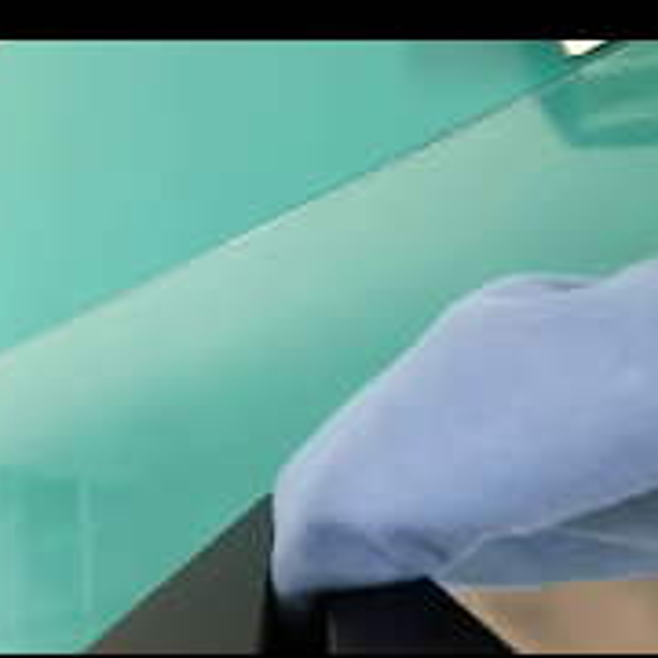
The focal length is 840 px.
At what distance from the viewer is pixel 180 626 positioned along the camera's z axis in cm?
10.7

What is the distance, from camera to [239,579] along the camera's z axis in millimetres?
123

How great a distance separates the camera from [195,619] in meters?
0.109

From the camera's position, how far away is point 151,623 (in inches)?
4.25

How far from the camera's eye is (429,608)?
0.381 ft

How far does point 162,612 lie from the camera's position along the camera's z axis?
0.112 m

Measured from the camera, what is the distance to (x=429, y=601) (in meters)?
0.118

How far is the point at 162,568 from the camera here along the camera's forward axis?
533mm

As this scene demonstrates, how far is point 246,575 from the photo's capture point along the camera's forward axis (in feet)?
0.408
